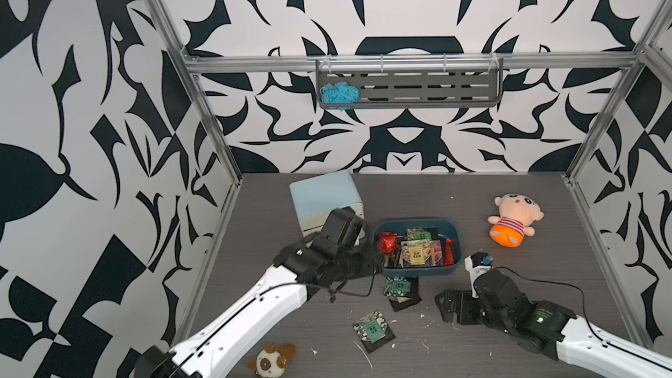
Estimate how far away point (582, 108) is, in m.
1.076
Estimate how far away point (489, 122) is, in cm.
111.9
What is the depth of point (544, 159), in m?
1.221
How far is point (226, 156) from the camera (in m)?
1.168
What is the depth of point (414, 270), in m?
0.951
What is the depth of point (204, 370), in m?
0.413
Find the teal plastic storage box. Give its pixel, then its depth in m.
(404, 246), 0.975 m
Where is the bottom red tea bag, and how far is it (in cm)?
(448, 261), 98.8 cm
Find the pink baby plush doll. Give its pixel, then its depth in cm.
(518, 212), 102.5 cm
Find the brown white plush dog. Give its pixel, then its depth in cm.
(269, 364), 80.4 cm
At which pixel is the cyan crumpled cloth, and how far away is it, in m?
(339, 95), 0.921 m
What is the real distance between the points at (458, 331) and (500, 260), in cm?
25.7
